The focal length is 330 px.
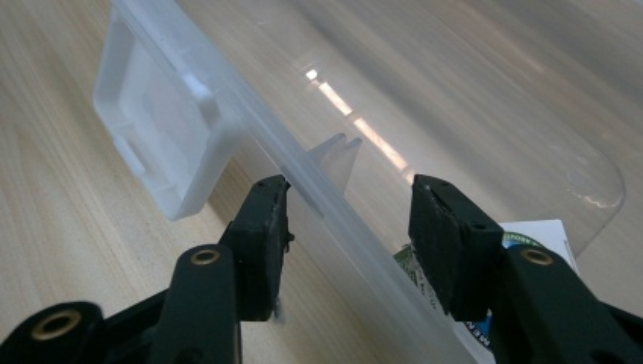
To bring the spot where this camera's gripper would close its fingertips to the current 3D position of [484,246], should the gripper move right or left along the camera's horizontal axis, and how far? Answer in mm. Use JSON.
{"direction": "right", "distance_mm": 26}

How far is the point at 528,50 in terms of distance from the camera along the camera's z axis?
0.755 feet

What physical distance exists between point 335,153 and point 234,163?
0.189ft

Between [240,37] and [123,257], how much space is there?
0.15 meters

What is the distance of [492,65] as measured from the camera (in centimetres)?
22.3

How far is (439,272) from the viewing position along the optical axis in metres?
0.08

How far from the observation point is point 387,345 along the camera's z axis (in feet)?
0.50

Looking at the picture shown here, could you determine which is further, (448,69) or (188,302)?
(448,69)

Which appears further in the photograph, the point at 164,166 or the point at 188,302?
the point at 164,166

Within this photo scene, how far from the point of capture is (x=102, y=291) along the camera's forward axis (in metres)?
0.15

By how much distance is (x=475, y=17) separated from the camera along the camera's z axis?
240 mm

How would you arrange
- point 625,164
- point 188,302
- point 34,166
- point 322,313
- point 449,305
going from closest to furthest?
point 188,302, point 449,305, point 322,313, point 34,166, point 625,164

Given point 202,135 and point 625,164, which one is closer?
point 202,135

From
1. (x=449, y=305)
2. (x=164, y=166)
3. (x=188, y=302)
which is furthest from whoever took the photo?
(x=164, y=166)

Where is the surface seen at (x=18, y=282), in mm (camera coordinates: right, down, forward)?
(-142, 48, 154)

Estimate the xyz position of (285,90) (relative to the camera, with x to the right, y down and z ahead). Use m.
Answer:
(-0.022, -0.057, 0.206)

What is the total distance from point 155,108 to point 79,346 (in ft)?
0.30

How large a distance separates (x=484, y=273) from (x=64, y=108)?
0.23m

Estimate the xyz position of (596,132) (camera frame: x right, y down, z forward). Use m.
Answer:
(0.173, -0.031, 0.206)

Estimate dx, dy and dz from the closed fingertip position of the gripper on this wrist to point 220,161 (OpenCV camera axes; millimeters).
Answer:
(-40, -13, -11)

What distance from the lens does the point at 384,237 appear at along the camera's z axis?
0.565ft

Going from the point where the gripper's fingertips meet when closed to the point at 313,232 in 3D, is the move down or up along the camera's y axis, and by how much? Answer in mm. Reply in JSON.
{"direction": "down", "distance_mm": 20}

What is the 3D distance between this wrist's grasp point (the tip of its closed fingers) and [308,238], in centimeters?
6.4

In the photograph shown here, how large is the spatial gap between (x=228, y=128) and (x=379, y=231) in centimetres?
10.8

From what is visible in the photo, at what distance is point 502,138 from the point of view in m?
0.20

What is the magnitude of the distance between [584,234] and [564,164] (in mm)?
42

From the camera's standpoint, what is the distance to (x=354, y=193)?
0.18 m
